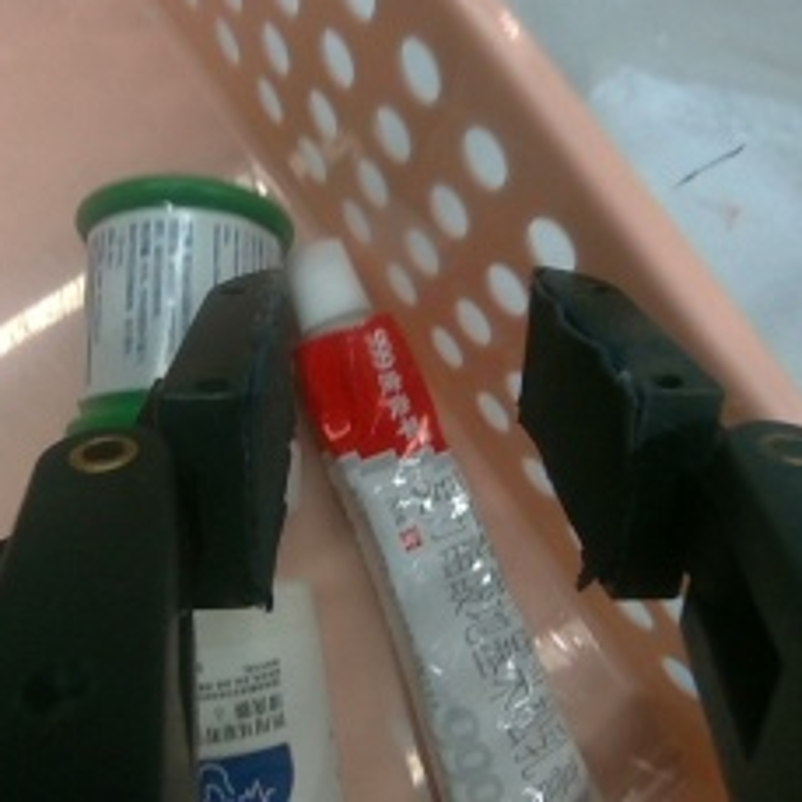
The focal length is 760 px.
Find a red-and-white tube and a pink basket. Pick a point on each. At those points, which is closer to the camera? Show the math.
Red-and-white tube: at (415, 502), depth ≈ 14.3 cm
Pink basket: at (607, 260), depth ≈ 9.1 cm
Compare the depths: 9.1 < 14.3
Closer to the camera: pink basket
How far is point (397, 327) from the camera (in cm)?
14.8
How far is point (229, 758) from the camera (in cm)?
11.6
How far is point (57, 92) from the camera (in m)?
0.165
